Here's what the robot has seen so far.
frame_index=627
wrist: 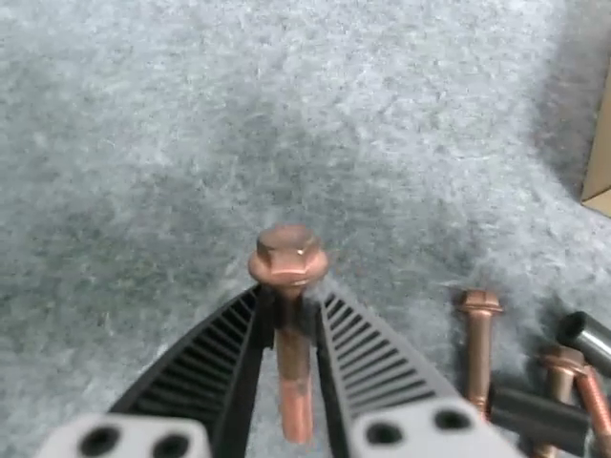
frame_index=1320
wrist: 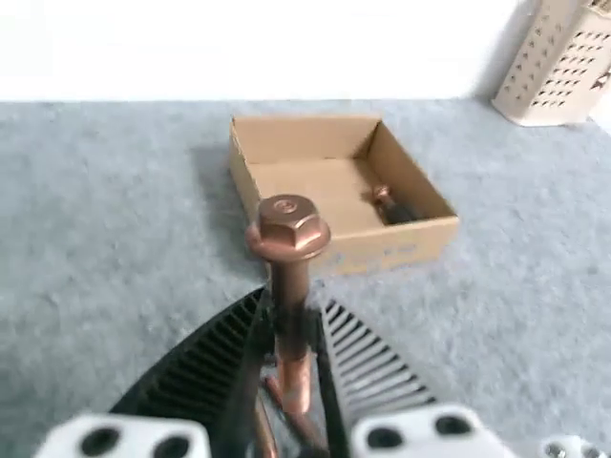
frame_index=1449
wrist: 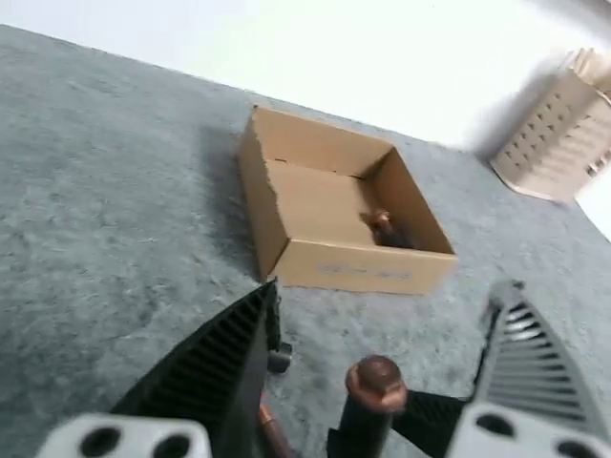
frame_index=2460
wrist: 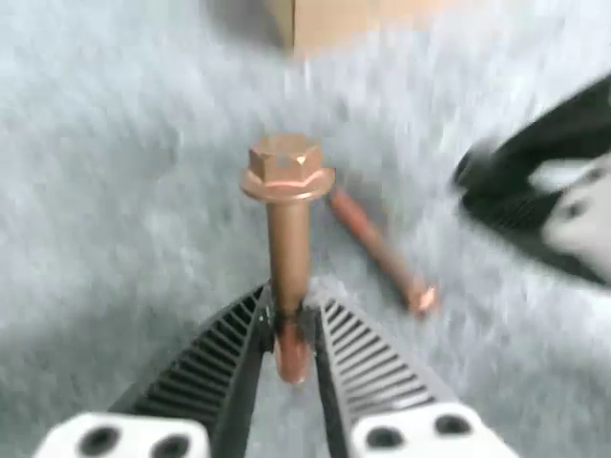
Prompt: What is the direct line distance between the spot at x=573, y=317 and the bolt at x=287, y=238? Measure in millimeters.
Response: 179 mm

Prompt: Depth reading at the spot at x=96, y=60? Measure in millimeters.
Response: 239 mm

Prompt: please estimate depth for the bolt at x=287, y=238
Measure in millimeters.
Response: 101 mm

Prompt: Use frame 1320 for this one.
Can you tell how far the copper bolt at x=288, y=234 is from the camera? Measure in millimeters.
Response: 104 mm

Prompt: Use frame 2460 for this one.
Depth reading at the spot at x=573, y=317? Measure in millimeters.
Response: 211 mm

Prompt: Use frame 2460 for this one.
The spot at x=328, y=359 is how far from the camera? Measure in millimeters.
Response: 93 mm

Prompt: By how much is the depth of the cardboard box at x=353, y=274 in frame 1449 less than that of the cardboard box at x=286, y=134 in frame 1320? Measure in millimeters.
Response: 88 mm

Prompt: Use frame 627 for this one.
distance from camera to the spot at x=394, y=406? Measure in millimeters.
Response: 80 mm

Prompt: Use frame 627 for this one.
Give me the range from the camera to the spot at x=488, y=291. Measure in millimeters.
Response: 202 mm

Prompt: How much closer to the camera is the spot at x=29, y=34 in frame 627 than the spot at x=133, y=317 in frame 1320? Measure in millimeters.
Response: 65 mm

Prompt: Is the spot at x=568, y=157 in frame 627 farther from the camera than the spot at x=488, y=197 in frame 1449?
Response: no

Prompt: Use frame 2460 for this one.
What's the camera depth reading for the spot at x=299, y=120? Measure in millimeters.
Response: 234 mm

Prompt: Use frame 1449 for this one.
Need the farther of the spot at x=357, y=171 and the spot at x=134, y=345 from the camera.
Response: the spot at x=357, y=171

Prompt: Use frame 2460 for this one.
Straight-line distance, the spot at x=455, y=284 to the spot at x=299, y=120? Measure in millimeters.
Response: 118 mm

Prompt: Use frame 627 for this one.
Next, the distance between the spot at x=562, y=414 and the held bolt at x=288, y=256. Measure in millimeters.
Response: 136 mm

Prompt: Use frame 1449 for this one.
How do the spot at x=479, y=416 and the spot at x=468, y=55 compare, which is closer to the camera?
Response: the spot at x=479, y=416

